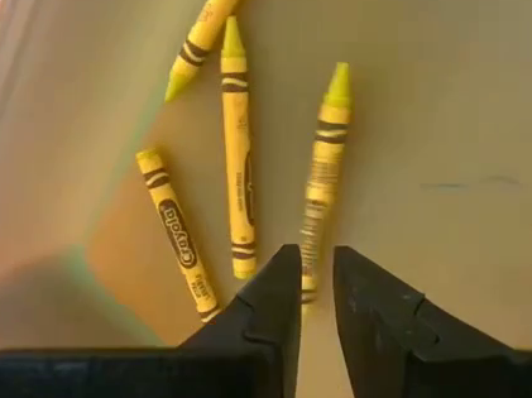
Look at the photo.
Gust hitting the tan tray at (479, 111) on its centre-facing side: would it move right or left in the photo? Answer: Right
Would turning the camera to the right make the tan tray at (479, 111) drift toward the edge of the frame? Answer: No
